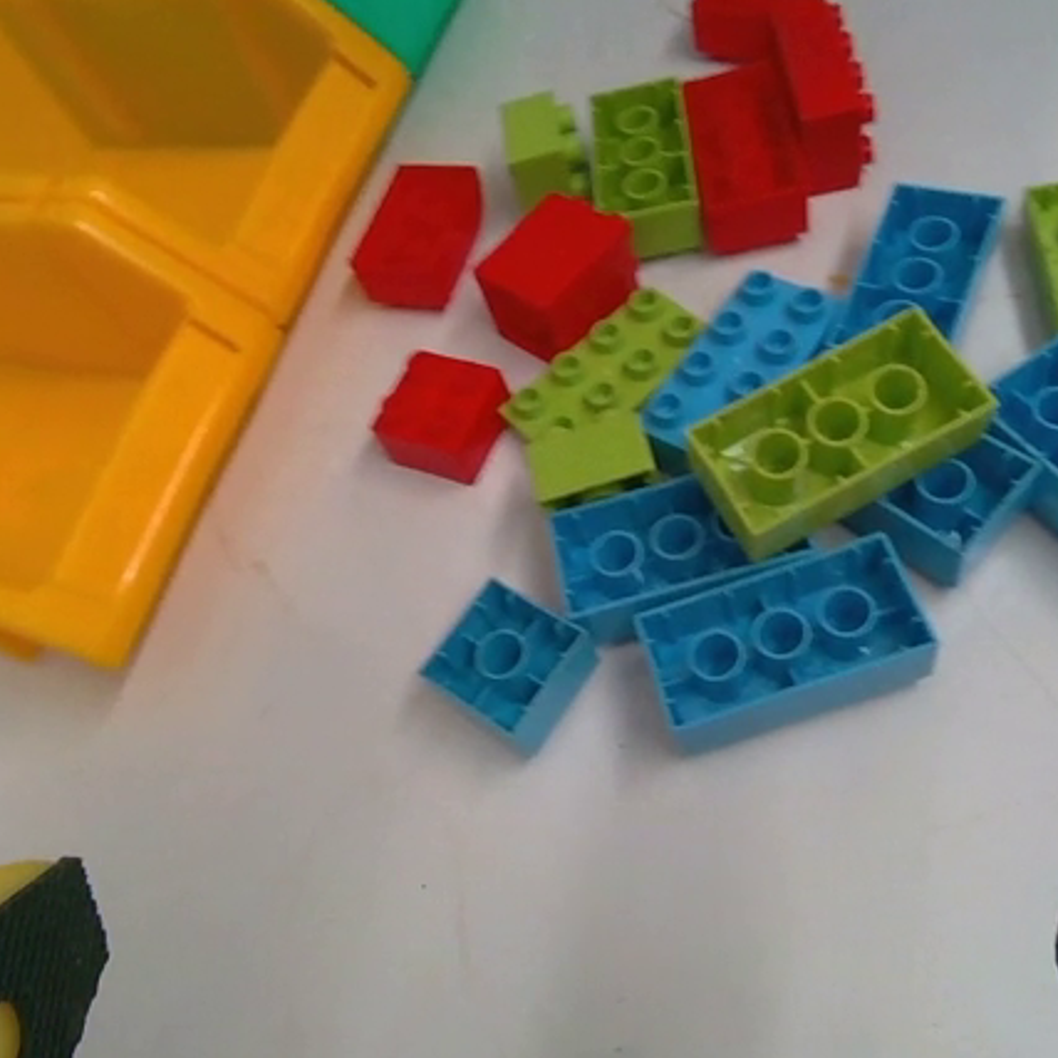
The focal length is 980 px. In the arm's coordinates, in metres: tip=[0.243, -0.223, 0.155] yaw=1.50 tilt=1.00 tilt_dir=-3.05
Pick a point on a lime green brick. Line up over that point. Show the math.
Lime green brick: pixel (799, 454)
Spot straight below the gripper: (734, 1026)
Error right in the picture: about 0.031 m
Error up in the picture: about 0.116 m
Picture right, in the arm's axes = (cos(yaw), sin(yaw)) = (cos(1.50), sin(1.50)) = (0.071, 0.997)
Picture up, in the arm's axes = (-sin(yaw), cos(yaw)) = (-0.997, 0.071)
Move = error right * picture right + error up * picture up = 0.031 * (0.071, 0.997) + 0.116 * (-0.997, 0.071) = (-0.113, 0.039) m
Target = tip + move = (0.243, -0.223) + (-0.113, 0.039) = (0.130, -0.184) m
Distance to move = sqrt((-0.113)^2 + 0.039^2) = 0.120 m
Already lined up (within 0.02 m)? 0.120 >= 0.02, so no
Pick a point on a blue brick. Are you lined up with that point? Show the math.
Blue brick: pixel (811, 635)
Spot straight below the gripper: (734, 1026)
Error right in the picture: about 0.028 m
Error up in the picture: about 0.084 m
Picture right, in the arm's axes = (cos(yaw), sin(yaw)) = (cos(1.50), sin(1.50)) = (0.071, 0.997)
Picture up, in the arm's axes = (-sin(yaw), cos(yaw)) = (-0.997, 0.071)
Move = error right * picture right + error up * picture up = 0.028 * (0.071, 0.997) + 0.084 * (-0.997, 0.071) = (-0.082, 0.034) m
Target = tip + move = (0.243, -0.223) + (-0.082, 0.034) = (0.161, -0.189) m
Distance to move = sqrt((-0.082)^2 + 0.034^2) = 0.089 m
Lined up (within 0.02 m)? 0.089 >= 0.02, so no
